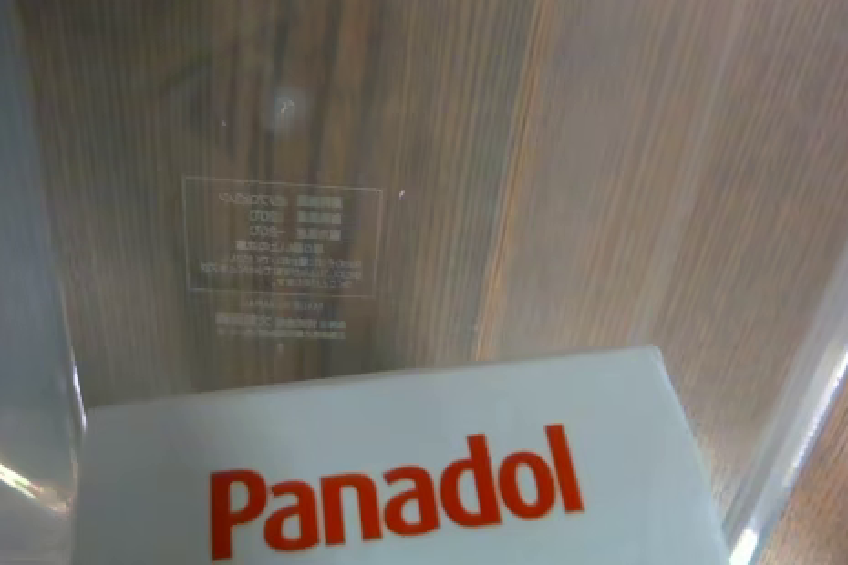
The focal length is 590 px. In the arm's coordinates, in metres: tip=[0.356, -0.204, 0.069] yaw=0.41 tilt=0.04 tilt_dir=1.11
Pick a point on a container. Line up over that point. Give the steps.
Container: pixel (615, 170)
Spot straight below the gripper: (381, 327)
Offset right in the image ≈ 0.061 m
Offset up in the image ≈ 0.043 m
Image right, in the arm's axes = (cos(yaw), sin(yaw)) = (cos(0.41), sin(0.41)) = (0.917, 0.399)
Image up, in the arm's axes = (-sin(yaw), cos(yaw)) = (-0.399, 0.917)
Move = offset right × image right + offset up × image up = 0.061 × (0.917, 0.399) + 0.043 × (-0.399, 0.917) = (0.039, 0.064) m
Target = tip + move = (0.356, -0.204) + (0.039, 0.064) = (0.395, -0.140) m
Distance to move = √(0.039² + 0.064²) = 0.075 m
Lined up already (within 0.02 m)? 0.075 ≥ 0.02, so no
